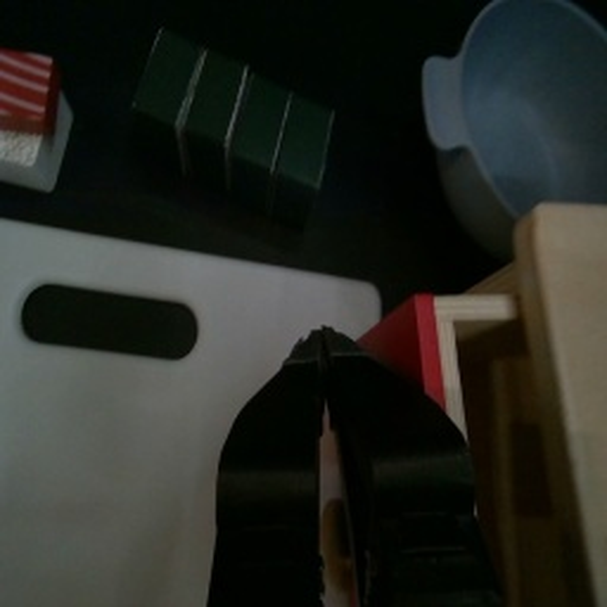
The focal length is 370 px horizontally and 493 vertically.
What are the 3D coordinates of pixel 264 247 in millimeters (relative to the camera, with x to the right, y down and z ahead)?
(-24, -28, 246)

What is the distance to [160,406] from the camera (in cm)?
20.5

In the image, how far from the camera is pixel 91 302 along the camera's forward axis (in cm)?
21.3

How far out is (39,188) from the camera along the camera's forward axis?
0.226m

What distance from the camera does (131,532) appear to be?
0.189m

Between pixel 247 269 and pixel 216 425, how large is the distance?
74 mm

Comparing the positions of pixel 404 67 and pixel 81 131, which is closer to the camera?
pixel 81 131

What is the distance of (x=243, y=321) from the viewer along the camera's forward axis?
0.743 ft

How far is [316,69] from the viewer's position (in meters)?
0.290

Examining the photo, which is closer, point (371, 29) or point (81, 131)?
point (81, 131)

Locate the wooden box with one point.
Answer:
[558, 333]

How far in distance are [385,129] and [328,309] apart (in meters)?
0.125

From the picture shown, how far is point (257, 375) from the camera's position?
22.1cm

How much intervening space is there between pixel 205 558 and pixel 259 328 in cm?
9.9

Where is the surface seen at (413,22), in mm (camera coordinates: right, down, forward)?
(99, -187, 325)

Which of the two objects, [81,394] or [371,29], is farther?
[371,29]

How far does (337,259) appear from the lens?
0.254 meters

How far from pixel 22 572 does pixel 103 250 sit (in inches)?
5.07
